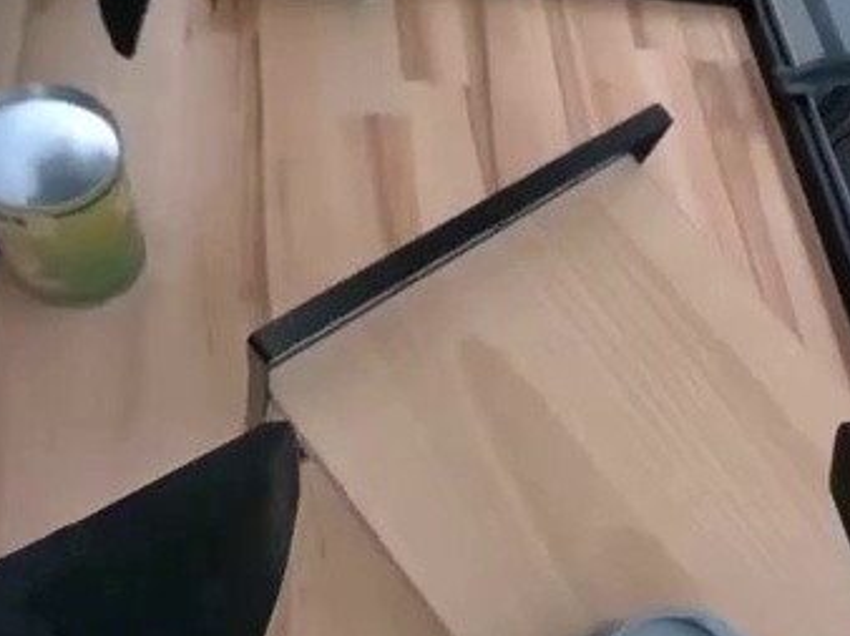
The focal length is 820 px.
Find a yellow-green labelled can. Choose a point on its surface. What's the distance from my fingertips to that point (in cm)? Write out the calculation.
Where the fingertips would meet: pixel (581, 449), depth ~ 10.9 cm
Yellow-green labelled can: pixel (36, 142), depth ~ 35.4 cm
Forward = object depth - fingertip depth = 35.4 - 10.9 = 24.5 cm
Right of the fingertips ~ -21.4 cm
Down from the fingertips ~ -9.2 cm
Total distance = sqrt(forward**2 + right**2 + down**2) = sqrt(24.5**2 + (-21.4)**2 + (-9.2)**2) = 33.8 cm
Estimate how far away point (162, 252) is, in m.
0.452
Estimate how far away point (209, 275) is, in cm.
45.3
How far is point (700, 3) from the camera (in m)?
0.671
